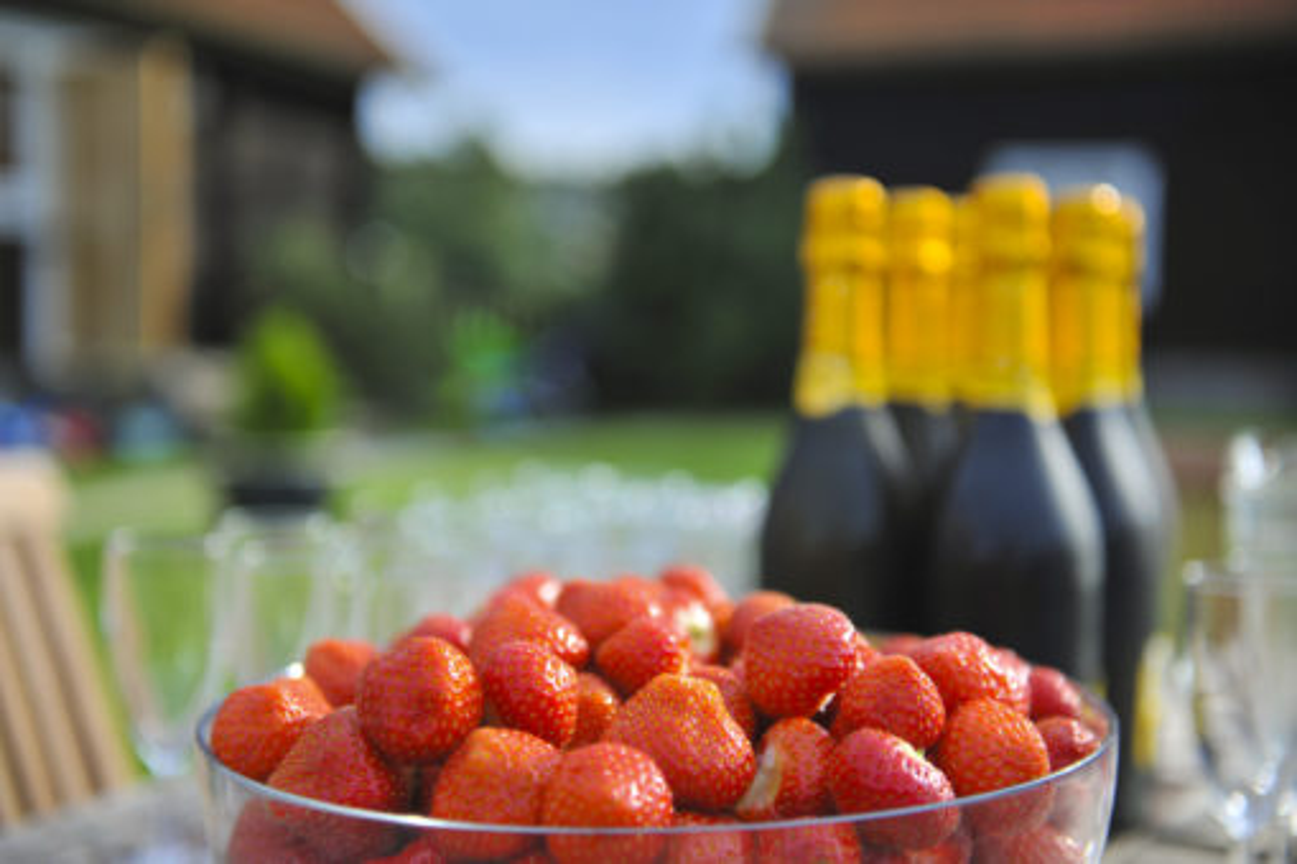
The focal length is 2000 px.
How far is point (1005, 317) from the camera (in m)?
0.81
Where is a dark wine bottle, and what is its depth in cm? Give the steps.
Pixel: (1112, 457)
Edge pixels: (1086, 187), (1137, 819)
Span in pixels = √((1137 − 1086)² + (819 − 187)²) = 634 px
Physical span ≈ 27.2 cm
Distance from the camera = focal length × physical span ÷ span in pixels = 2000 × 27.2 ÷ 634 = 85.8 cm
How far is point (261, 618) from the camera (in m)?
0.78
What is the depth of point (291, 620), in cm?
78.9
